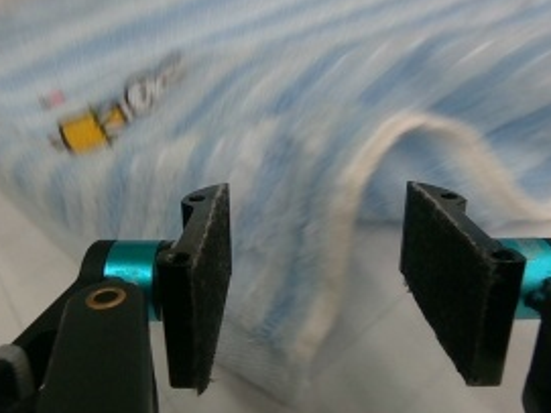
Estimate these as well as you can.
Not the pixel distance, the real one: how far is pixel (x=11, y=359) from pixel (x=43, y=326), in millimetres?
Somewhere around 6 millimetres.
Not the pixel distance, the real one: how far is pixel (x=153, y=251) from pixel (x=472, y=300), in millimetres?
Somewhere around 54 millimetres.
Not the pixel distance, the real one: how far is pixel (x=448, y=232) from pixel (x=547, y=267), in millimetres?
Somewhere around 16 millimetres.
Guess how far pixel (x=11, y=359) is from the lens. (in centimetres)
Roughly 6.0 centimetres.
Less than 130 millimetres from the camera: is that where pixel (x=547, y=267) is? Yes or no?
yes
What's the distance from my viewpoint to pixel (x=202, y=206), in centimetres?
About 8.8 centimetres from the camera.
